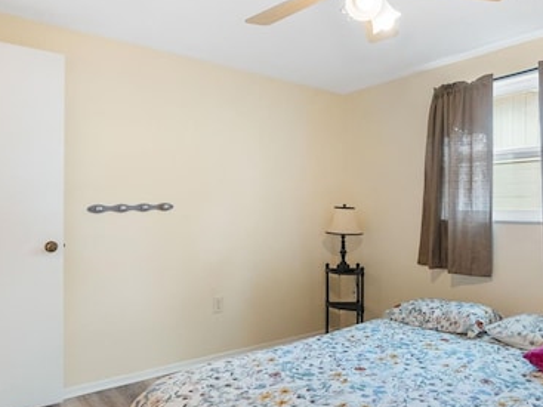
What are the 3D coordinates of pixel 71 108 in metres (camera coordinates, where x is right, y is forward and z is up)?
(-1.24, 3.02, 0.60)

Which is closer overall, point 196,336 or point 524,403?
point 524,403

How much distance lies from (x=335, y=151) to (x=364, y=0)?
2.59m

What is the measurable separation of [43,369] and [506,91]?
11.2ft

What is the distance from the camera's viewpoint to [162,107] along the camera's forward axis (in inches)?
130

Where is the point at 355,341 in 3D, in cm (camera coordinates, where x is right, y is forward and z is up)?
(49, 242, -79)

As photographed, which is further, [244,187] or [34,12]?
[244,187]

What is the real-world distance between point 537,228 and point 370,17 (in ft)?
6.06

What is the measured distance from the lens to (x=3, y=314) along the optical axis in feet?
8.86

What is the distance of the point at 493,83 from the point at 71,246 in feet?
9.80

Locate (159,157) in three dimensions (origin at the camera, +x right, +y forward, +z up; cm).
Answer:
(-78, 328, 33)

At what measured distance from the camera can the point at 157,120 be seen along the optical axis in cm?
328

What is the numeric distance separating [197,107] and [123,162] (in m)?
0.69

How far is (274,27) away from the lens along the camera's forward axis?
275 cm

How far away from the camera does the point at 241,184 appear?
3631mm

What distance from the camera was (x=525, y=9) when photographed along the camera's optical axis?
2244 millimetres

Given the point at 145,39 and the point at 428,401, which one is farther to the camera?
the point at 145,39

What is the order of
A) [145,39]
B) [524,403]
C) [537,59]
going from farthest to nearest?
1. [145,39]
2. [537,59]
3. [524,403]

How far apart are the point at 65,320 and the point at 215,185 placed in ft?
4.38

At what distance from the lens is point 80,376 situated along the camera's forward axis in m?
3.02

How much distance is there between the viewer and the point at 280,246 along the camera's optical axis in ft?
12.5

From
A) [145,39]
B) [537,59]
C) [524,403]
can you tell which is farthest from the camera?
[145,39]

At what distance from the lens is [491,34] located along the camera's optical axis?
8.56ft
